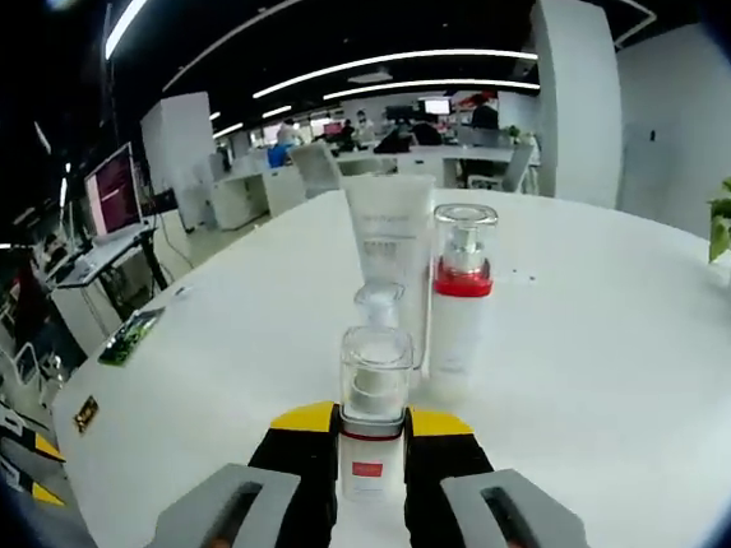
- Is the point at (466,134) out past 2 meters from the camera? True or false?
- True
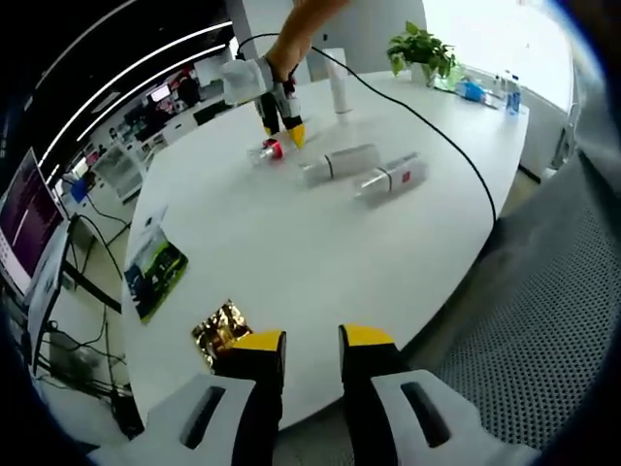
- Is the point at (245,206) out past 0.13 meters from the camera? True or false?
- True
